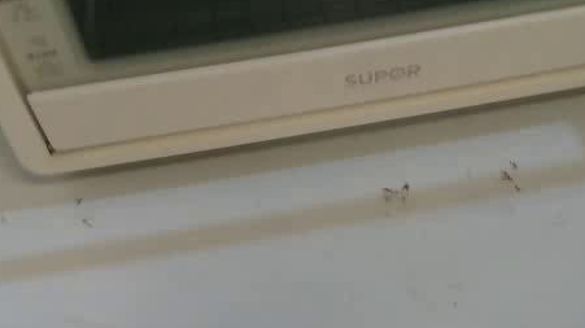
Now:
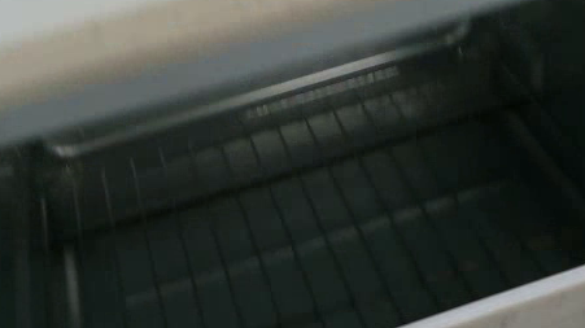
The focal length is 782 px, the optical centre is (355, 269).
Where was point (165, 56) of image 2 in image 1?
out of view
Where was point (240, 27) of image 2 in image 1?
out of view
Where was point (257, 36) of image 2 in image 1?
out of view
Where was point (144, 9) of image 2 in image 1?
out of view
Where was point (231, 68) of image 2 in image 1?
out of view
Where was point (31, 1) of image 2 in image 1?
out of view
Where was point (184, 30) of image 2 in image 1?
out of view
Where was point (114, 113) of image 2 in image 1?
out of view
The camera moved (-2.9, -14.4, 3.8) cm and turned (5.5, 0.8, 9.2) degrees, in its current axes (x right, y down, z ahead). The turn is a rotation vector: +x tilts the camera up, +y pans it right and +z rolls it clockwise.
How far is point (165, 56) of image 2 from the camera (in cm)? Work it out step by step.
Same point in image 1: out of view, so can't triangulate
Depth by eye ≈ 23.9 cm
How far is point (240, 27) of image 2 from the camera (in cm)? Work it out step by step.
Same point in image 1: out of view, so can't triangulate
Depth by eye ≈ 24.0 cm
